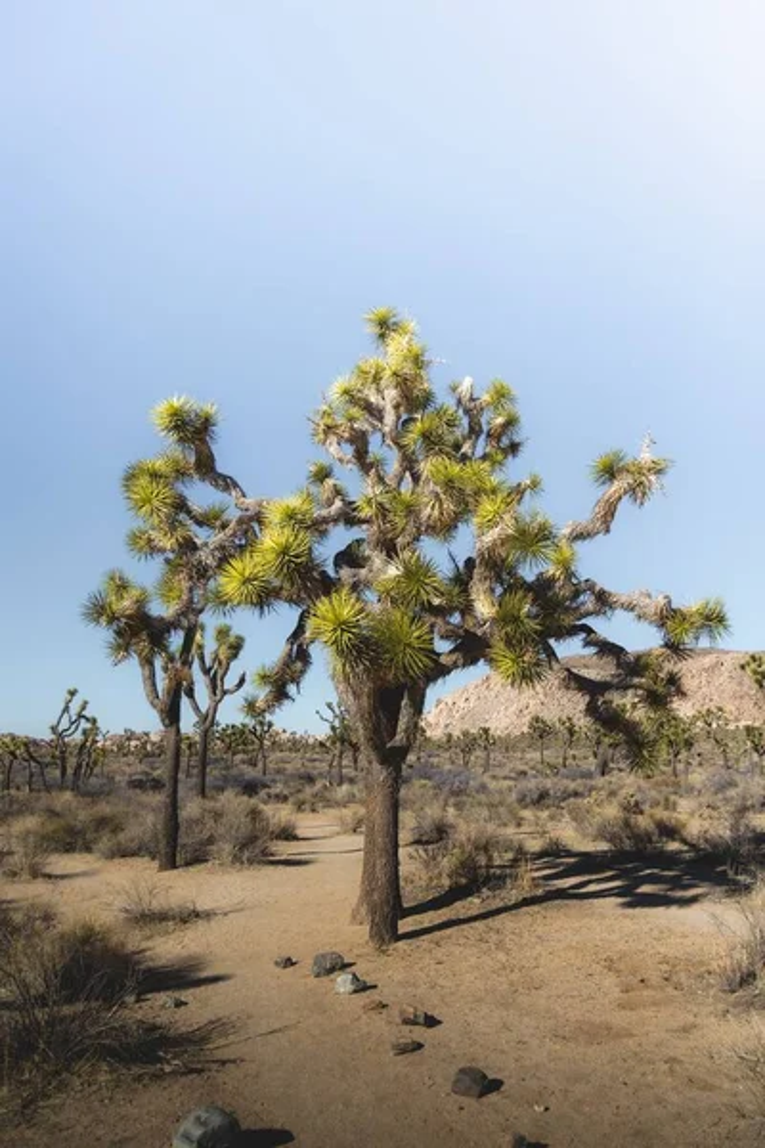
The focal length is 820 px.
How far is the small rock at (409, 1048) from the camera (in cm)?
595.3
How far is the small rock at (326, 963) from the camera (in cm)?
806.2
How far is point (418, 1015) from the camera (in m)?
6.56
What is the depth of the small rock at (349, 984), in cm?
746.1
